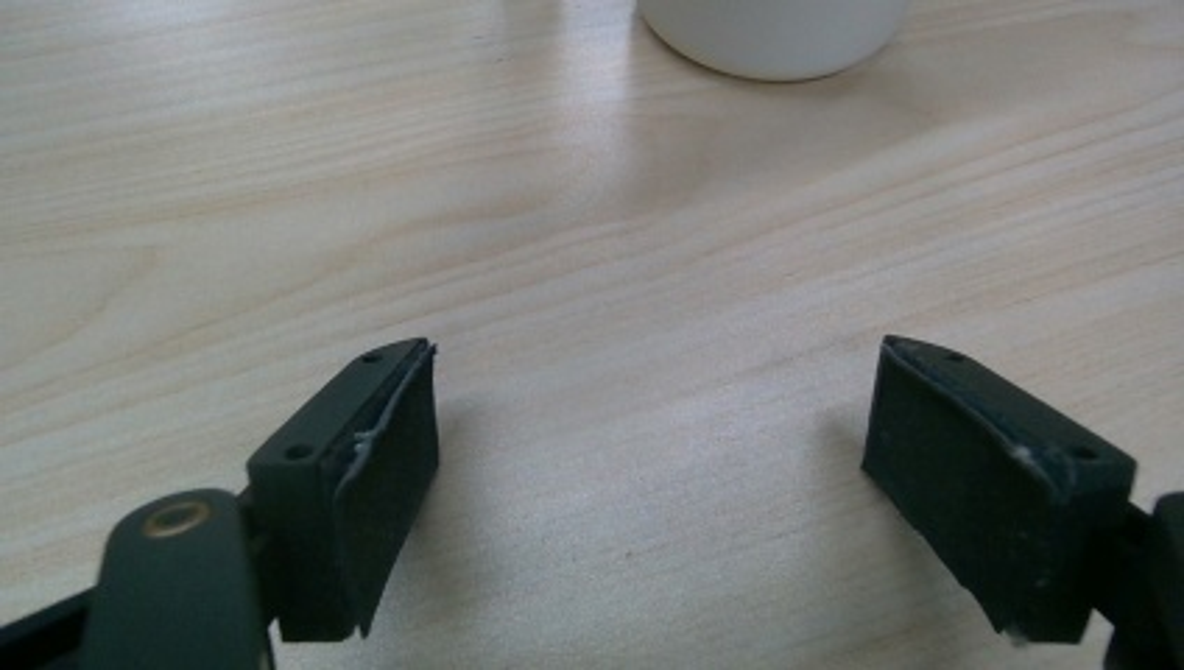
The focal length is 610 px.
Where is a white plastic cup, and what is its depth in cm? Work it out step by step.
Pixel: (777, 40)
Edges: (666, 40), (889, 40)
Size in the image = 889 - 666 = 223 px
Physical size ~ 5.4 cm
Distance from the camera = focal length * physical size / size in the image = 610 * 5.4 / 223 = 14.8 cm
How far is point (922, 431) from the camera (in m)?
0.077
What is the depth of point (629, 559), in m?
0.097
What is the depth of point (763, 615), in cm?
9.3
